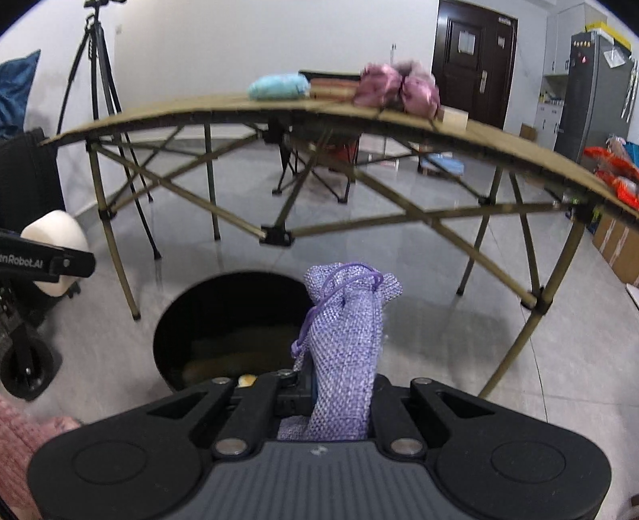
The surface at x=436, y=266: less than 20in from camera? nope
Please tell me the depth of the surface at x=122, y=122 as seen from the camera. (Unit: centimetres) The camera is 32.1cm from the surface at x=122, y=122.
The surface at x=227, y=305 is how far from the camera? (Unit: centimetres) Close to 42.0cm.
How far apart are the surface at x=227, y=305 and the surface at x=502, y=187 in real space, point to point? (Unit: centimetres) About 246.8cm apart.
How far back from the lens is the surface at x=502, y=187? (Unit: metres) It's about 2.111m away.
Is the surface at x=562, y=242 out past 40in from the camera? yep
